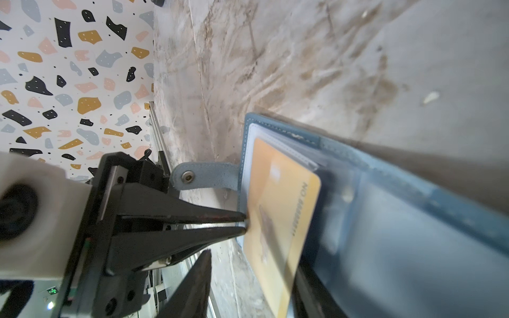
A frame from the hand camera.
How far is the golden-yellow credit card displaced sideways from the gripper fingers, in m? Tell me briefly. 0.018 m right, approximately.
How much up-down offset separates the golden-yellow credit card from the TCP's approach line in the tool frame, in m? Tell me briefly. Just 0.036 m up.
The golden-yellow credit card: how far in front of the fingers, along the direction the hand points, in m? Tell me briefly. About 0.011 m, forward only.
